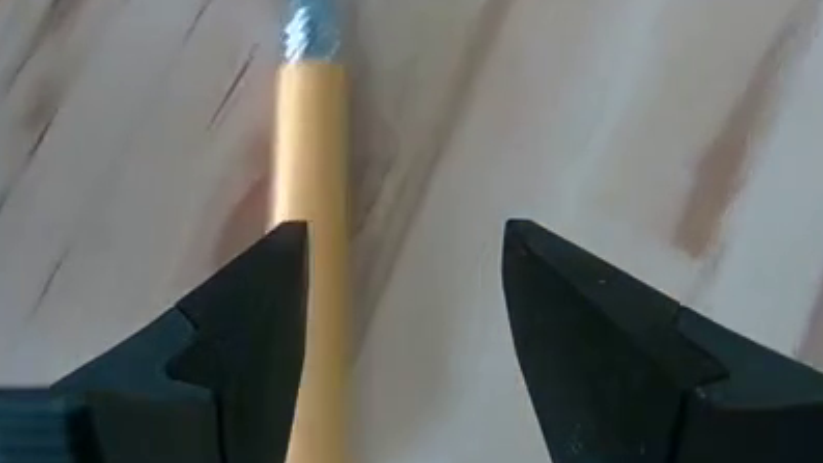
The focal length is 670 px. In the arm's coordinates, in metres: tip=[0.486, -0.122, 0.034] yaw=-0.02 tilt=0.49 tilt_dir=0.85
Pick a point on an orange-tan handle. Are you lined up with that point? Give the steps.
Orange-tan handle: at (309, 196)
Where the gripper would land: (350, 231)
Gap right in the picture ≈ -0.009 m
Gap up in the picture ≈ 0.008 m
Picture right, in the arm's axes = (cos(yaw), sin(yaw)) = (cos(-0.02), sin(-0.02)) = (1.000, -0.020)
Picture up, in the arm's axes = (-sin(yaw), cos(yaw)) = (0.020, 1.000)
Move = gap right * picture right + gap up * picture up = -0.009 * (1.000, -0.020) + 0.008 * (0.020, 1.000) = (-0.009, 0.008) m
Target = tip + move = (0.486, -0.122) + (-0.009, 0.008) = (0.477, -0.114) m
Distance to move = sqrt((-0.009)^2 + 0.008^2) = 0.012 m
Lined up (within 0.02 m)? 0.012 < 0.02, so yes
